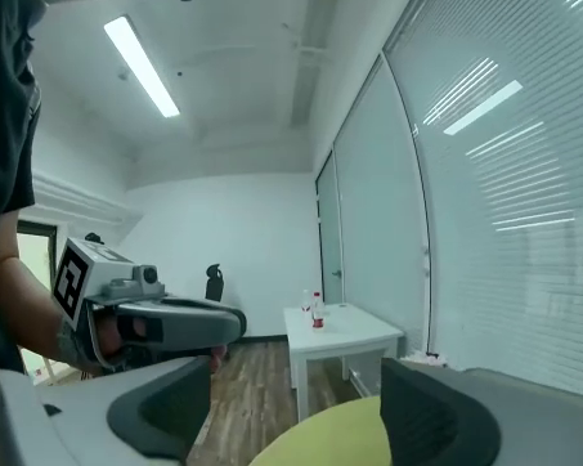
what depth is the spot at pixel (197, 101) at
2.40 metres

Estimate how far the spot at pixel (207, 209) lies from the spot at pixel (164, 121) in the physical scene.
1.56 metres

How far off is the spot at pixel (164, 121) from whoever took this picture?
2.54 metres

